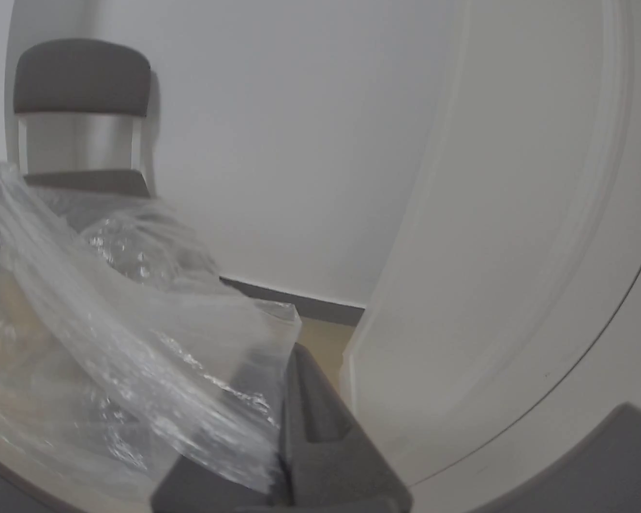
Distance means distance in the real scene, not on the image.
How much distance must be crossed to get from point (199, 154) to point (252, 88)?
0.24 m

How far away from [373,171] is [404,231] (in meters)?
0.26

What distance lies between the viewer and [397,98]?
0.56 metres

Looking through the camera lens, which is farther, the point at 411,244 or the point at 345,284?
the point at 345,284

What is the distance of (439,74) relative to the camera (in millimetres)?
525

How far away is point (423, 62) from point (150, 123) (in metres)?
0.80

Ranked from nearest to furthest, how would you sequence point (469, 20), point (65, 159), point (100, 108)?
point (469, 20)
point (100, 108)
point (65, 159)

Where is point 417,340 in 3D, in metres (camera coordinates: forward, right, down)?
(0.350, 0.141, 0.121)

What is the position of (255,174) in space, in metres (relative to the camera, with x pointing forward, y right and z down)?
(0.651, -0.181, -0.228)

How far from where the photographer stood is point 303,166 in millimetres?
646

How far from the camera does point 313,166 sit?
64.6 centimetres

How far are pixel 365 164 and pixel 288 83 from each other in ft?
0.97

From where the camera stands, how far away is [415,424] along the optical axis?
0.29 metres

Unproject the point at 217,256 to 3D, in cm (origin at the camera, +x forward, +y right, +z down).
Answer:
(78.2, -34.1, 0.7)

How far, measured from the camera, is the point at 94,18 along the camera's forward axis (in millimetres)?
345

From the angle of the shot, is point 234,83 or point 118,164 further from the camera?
point 118,164

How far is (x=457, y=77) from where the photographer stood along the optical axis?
314mm

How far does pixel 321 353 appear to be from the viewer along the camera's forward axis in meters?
0.79

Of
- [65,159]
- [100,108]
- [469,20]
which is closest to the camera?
[469,20]

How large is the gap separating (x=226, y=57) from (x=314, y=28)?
244mm

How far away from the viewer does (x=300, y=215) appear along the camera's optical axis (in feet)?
2.35

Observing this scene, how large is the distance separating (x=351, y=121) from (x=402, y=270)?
0.40m

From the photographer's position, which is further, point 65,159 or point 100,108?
point 65,159
